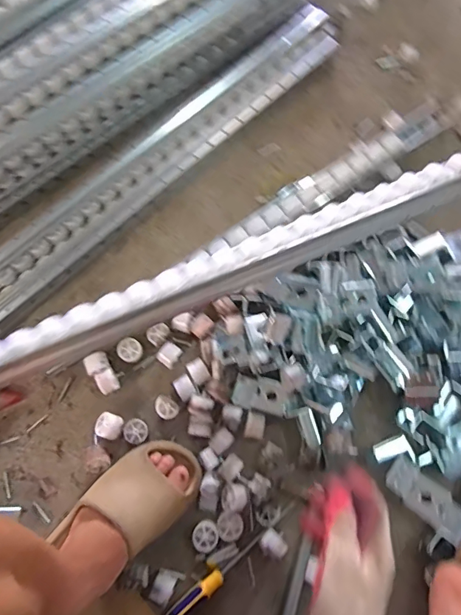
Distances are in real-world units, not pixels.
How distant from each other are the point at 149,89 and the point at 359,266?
0.49 m

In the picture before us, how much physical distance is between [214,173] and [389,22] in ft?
1.64

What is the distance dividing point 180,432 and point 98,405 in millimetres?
136

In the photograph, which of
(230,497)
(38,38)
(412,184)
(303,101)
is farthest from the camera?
(303,101)

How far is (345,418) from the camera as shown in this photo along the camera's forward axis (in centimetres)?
67.0

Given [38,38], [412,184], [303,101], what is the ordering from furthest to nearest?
[303,101]
[38,38]
[412,184]

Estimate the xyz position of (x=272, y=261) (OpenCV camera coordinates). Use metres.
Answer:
(0.050, -0.055, 0.544)

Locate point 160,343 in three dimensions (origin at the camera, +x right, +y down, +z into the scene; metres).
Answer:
(-0.111, 0.057, 0.715)

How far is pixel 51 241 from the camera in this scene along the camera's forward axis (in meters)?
0.76

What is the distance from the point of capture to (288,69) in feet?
2.80

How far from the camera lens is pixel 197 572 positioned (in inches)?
24.77

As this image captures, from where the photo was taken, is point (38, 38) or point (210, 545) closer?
point (210, 545)

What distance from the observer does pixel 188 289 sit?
52.6 centimetres

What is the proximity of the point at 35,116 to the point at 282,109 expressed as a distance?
17.34 inches

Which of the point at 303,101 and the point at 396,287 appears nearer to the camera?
the point at 396,287

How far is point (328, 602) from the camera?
38.5 centimetres

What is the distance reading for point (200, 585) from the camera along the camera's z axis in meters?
0.61

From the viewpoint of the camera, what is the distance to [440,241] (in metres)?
0.71

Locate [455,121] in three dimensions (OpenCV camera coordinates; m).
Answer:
(0.415, -0.343, 0.840)

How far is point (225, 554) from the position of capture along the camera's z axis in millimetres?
633

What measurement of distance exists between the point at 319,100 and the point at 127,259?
1.587ft

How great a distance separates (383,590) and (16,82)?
815 mm

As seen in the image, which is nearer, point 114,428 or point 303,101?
point 114,428
